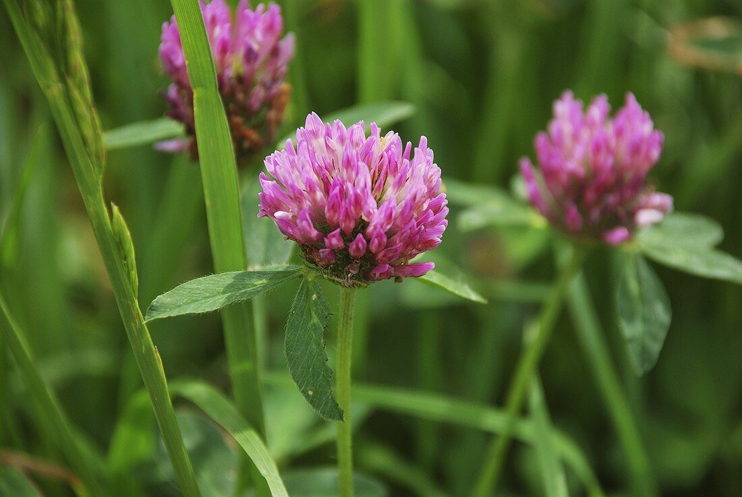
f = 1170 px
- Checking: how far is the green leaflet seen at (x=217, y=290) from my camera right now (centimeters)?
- 16.1 cm
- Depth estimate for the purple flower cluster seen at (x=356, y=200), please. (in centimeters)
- 15.8 cm
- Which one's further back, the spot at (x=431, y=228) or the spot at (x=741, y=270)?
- the spot at (x=741, y=270)
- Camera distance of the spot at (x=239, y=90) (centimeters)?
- 19.0 cm
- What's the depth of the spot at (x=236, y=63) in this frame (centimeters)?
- 19.1 cm
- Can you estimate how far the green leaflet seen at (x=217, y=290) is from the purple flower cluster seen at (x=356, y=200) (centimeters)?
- 2.3 cm
